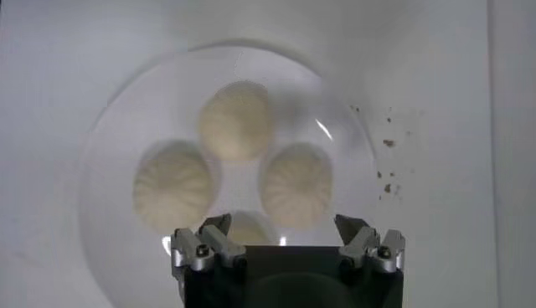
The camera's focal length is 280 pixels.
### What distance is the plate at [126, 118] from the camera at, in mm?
Roughly 276 millimeters.

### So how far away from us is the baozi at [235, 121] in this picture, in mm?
Roughly 303 millimeters.

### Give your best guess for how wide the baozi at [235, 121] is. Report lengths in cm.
Roughly 8.1 centimeters.

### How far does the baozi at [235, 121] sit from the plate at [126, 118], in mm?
Roughly 110 millimeters.

